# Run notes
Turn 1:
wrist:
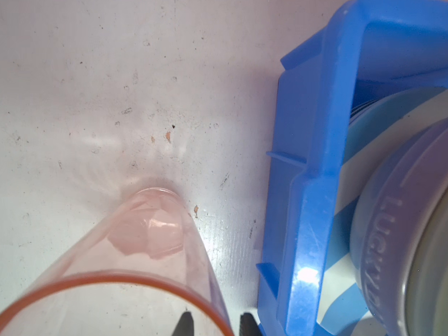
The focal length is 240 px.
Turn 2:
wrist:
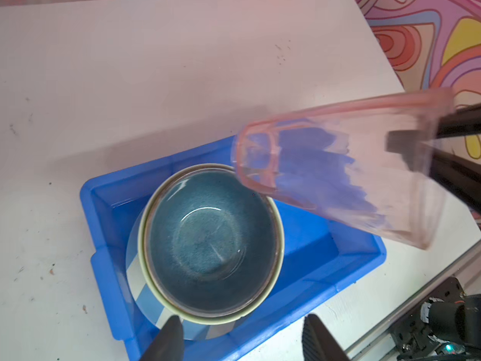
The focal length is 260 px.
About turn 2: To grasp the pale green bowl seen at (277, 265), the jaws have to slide right.
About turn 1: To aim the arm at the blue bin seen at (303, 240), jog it five centimetres right and one centimetre up.
